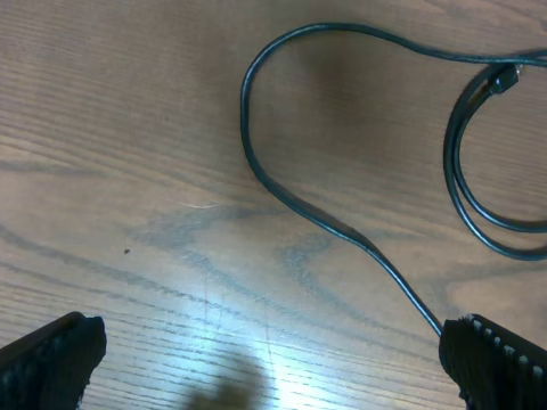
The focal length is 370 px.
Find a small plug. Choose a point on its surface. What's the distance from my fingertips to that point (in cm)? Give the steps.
Where the fingertips would meet: at (272, 336), depth ~ 9.5 cm
Small plug: at (505, 79), depth ~ 29.1 cm
Forward = object depth - fingertip depth = 29.1 - 9.5 = 19.6 cm
Right of the fingertips ~ 18.3 cm
Down from the fingertips ~ -13.4 cm
Straight-line distance = sqrt(forward**2 + right**2 + down**2) = sqrt(19.6**2 + 18.3**2 + (-13.4)**2) = 30.0 cm
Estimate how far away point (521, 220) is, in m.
0.28
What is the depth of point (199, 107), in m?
0.28
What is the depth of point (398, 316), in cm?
27.7
